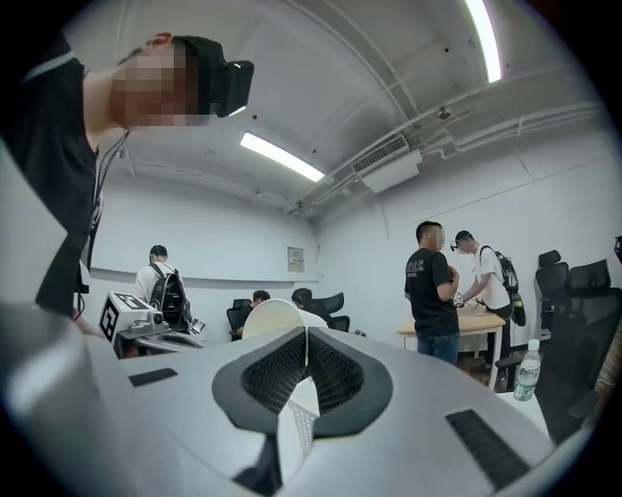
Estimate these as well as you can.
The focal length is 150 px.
<question>Pick the farther one: the spot at pixel 309,258 or the spot at pixel 237,196.</question>
<answer>spot at pixel 309,258</answer>
<question>i need the depth for the spot at pixel 364,204
Give it in feet.</question>
<answer>9.4</answer>
<question>Find the depth of the spot at pixel 383,295. Give it in feet.</question>
<answer>7.9</answer>
<question>quick q: the spot at pixel 307,234 farther from cam than the spot at pixel 189,252?</question>
<answer>Yes</answer>
